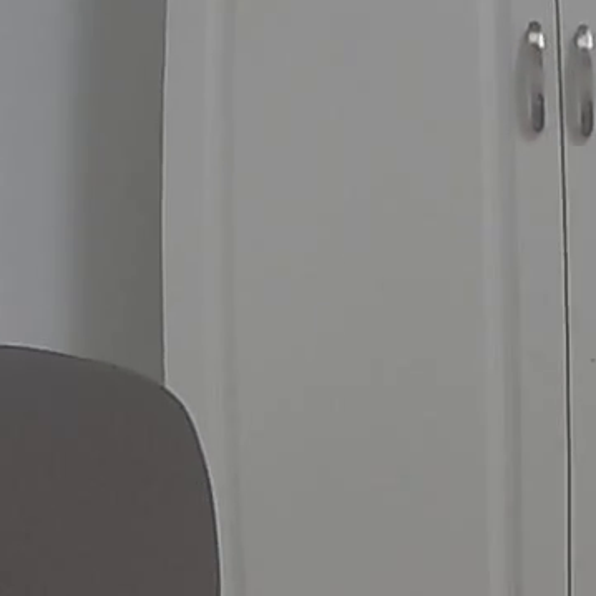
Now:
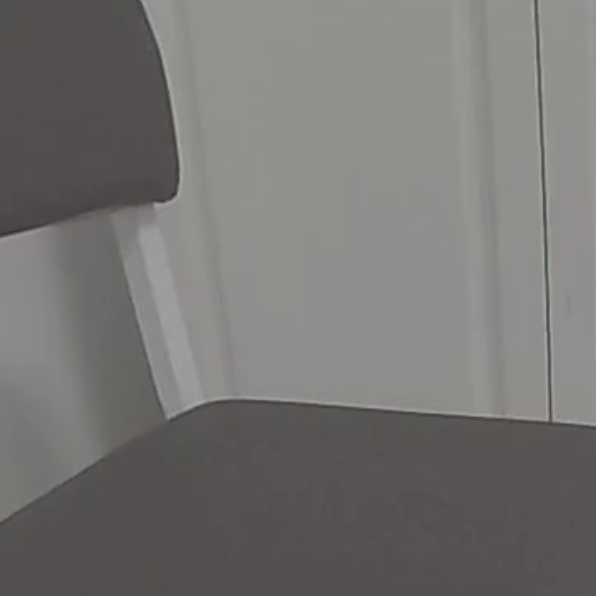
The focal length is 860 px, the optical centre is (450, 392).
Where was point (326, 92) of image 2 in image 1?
[364, 500]
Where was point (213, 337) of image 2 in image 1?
out of view
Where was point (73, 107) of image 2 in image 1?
[127, 543]
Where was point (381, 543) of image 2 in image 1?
out of view
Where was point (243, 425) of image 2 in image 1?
out of view
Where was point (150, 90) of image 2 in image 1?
[199, 517]
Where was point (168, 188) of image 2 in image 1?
out of view
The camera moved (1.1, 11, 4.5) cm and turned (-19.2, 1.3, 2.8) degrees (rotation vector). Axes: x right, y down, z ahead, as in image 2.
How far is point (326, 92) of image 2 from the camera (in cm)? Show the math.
In image 1: (364, 500)
Lens distortion: too large to triangulate
Estimated depth ≈ 76.7 cm
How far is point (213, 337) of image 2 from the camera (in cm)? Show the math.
In image 1: out of view, so can't triangulate
Estimated depth ≈ 86.3 cm
